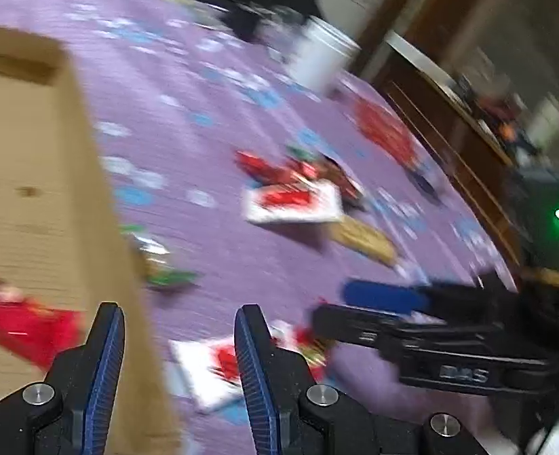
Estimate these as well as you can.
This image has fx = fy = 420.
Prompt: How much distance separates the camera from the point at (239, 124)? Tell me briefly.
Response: 16.8 inches, roughly.

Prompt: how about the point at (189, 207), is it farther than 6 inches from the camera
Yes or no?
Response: Yes.

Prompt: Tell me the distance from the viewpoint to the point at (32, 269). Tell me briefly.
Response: The depth is 6.9 inches.

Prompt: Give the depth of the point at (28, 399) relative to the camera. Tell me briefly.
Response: Roughly 2.5 inches from the viewpoint.

